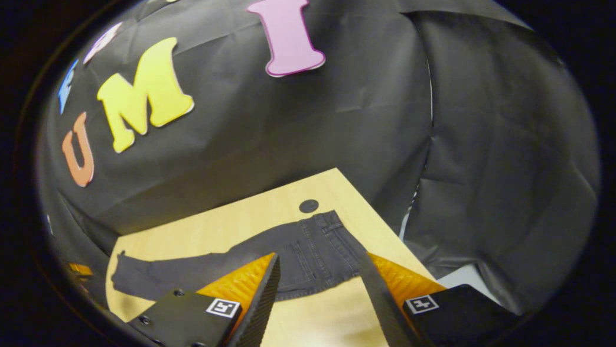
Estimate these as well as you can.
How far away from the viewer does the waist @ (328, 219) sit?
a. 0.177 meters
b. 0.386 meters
b
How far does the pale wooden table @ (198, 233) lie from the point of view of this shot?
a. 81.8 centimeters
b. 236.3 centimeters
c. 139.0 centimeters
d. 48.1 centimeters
d
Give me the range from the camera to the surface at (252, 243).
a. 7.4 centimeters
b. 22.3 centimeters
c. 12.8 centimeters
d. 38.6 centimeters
d
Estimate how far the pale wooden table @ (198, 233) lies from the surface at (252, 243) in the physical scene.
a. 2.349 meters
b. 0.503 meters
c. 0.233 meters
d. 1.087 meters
c
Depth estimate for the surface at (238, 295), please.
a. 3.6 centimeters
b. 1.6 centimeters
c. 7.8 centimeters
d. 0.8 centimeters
c
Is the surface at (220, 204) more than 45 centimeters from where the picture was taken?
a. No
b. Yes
b
